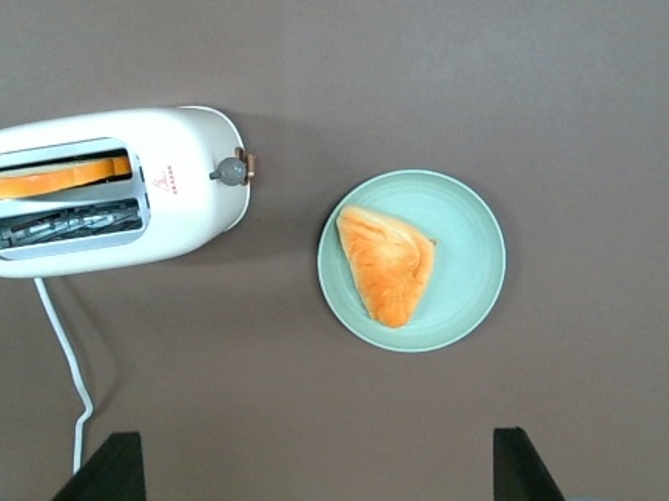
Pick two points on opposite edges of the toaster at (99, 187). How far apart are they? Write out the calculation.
True span ≈ 12.8 cm
Edge pixels: (89, 115), (111, 268)
Span in pixels = sqrt((111 - 89)^2 + (268 - 115)^2) = 155 px
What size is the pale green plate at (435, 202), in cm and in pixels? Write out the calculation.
True span ≈ 20.0 cm
Edge pixels: (318, 260), (504, 260)
Span in pixels = 504 - 318 = 186 px
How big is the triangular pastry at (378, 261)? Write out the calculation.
True span ≈ 9.3 cm
Edge pixels: (363, 301), (395, 219)
Span in pixels = sqrt((395 - 363)^2 + (301 - 219)^2) = 88 px
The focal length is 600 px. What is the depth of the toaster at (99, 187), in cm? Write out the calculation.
Depth = focal length * true span / span in pixels = 600 * 12.8 / 155 = 49.5 cm
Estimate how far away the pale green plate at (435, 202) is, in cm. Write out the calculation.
Depth = focal length * true span / span in pixels = 600 * 20.0 / 186 = 64.5 cm
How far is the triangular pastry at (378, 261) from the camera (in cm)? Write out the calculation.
Depth = focal length * true span / span in pixels = 600 * 9.3 / 88 = 63.4 cm
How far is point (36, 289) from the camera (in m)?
0.673
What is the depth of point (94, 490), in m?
0.113
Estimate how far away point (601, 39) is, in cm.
61.4
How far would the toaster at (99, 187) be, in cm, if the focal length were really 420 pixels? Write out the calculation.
Depth = focal length * true span / span in pixels = 420 * 12.8 / 155 = 34.7 cm
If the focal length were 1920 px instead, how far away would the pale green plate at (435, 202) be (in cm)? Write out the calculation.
Depth = focal length * true span / span in pixels = 1920 * 20.0 / 186 = 206.5 cm
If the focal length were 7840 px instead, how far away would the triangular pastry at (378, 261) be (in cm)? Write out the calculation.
Depth = focal length * true span / span in pixels = 7840 * 9.3 / 88 = 828.5 cm
